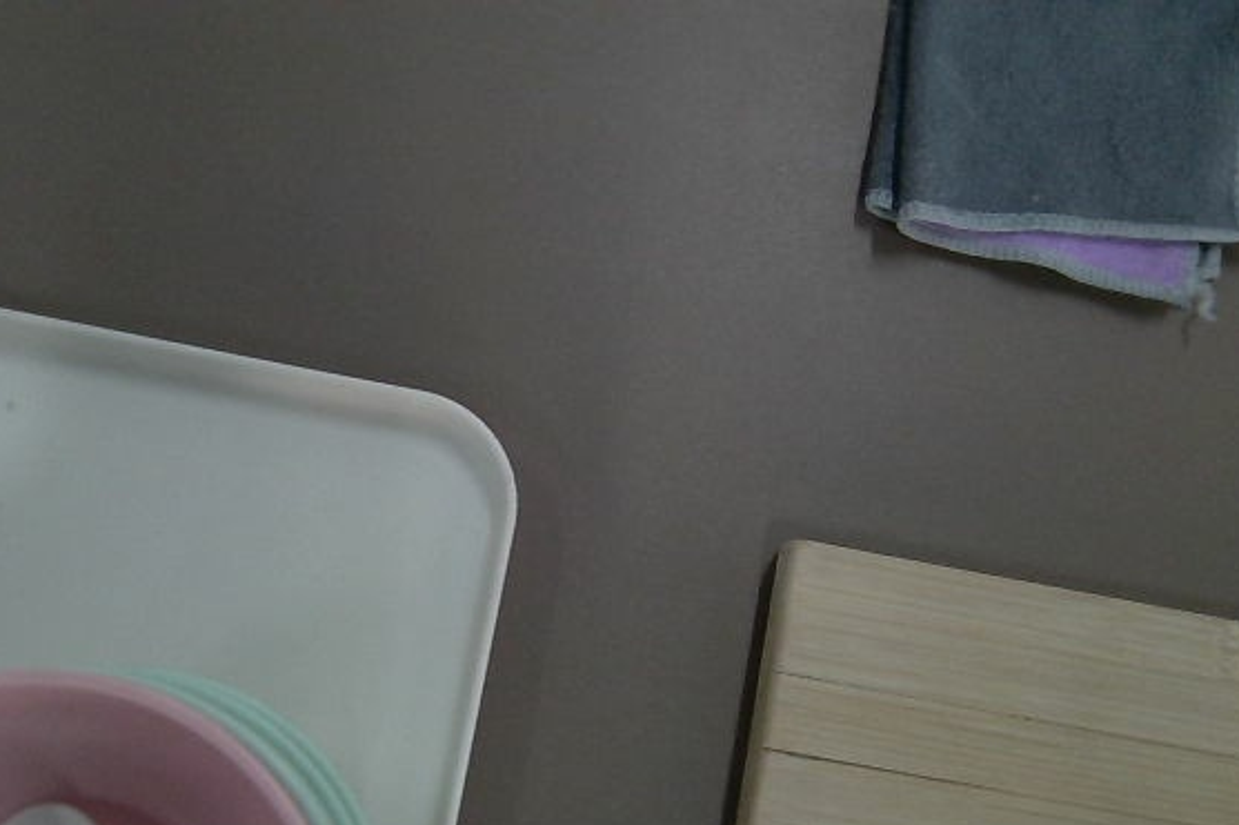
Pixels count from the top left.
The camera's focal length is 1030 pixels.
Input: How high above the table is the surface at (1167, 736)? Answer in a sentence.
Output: Its height is 15 millimeters.
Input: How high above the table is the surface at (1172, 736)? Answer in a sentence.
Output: It's 15 millimeters up.
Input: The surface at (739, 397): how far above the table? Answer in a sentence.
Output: It's 0 millimeters up.
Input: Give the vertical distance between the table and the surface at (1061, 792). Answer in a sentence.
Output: Its height is 16 millimeters.
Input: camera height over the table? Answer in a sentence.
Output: It's 317 millimeters up.
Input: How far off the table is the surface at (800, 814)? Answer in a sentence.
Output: Its height is 16 millimeters.
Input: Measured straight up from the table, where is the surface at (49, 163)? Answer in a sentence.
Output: Its height is 0 millimeters.
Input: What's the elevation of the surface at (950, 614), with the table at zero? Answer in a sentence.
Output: It's 15 millimeters up.
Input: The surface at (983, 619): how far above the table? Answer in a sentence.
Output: Its height is 15 millimeters.
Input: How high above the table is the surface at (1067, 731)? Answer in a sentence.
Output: It's 15 millimeters up.
